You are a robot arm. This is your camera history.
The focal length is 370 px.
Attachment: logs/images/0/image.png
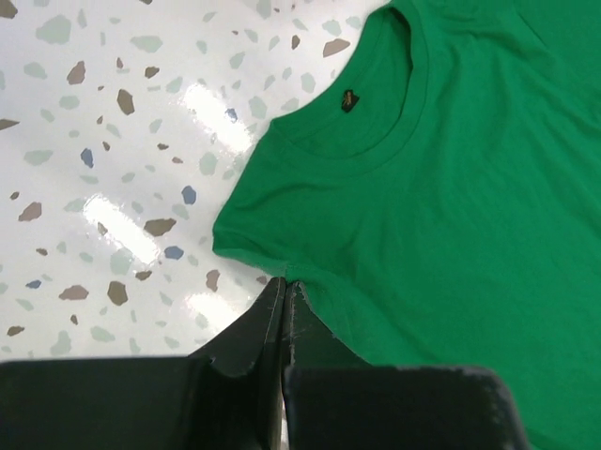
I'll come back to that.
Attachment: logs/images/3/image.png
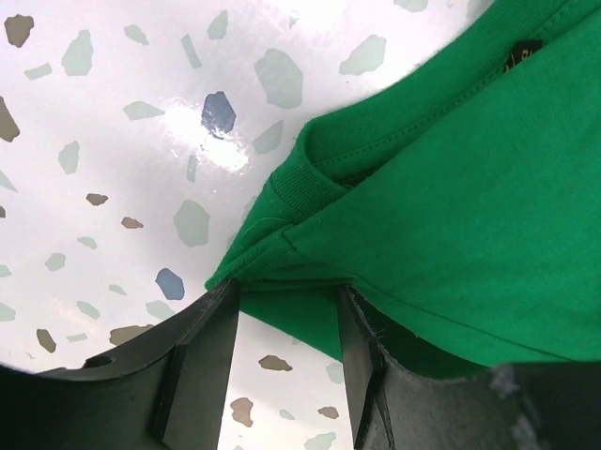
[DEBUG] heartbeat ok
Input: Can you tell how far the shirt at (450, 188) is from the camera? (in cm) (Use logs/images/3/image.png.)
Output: 12.7
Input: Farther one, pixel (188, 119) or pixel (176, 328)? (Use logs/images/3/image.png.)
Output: pixel (188, 119)
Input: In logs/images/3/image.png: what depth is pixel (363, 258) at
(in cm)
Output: 13.9
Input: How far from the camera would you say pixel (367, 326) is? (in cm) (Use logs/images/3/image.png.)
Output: 9.6
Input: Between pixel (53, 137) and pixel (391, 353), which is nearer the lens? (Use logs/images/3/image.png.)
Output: pixel (391, 353)
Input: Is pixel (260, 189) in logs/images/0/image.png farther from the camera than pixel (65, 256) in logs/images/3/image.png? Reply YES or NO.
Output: YES
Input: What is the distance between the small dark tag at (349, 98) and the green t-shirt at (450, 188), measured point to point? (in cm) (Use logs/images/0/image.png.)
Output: 12.8
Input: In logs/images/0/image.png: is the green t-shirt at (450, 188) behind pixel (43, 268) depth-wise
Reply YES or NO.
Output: YES
